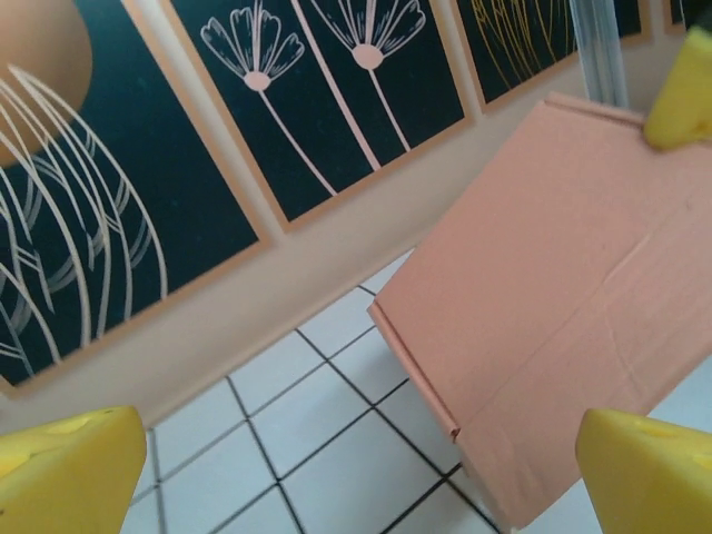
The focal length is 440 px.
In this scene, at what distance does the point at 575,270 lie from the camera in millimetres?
171

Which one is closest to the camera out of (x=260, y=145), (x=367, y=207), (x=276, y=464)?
(x=276, y=464)

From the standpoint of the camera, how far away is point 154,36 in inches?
17.75

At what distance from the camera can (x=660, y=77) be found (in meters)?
0.672

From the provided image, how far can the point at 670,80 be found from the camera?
0.160m

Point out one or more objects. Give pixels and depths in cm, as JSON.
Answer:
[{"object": "box", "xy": [556, 300], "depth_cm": 17.2}, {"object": "white tiled table", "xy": [334, 467], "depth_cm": 34.8}]

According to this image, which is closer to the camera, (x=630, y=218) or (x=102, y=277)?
(x=630, y=218)

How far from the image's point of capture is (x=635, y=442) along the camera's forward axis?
0.249ft

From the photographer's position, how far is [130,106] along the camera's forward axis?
0.456 meters

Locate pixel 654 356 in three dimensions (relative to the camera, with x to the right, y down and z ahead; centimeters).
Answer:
(9.7, 2.8, 14.1)

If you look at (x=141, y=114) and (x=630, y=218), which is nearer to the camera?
(x=630, y=218)

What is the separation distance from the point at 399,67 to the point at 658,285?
51.4 cm

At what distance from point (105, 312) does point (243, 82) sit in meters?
0.302

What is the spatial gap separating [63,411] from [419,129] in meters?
0.565

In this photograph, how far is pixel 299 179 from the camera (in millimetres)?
556

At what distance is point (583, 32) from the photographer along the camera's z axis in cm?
69.7

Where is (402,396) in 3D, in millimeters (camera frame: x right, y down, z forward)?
(42, 111, 383)

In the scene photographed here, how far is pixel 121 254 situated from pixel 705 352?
1.670ft
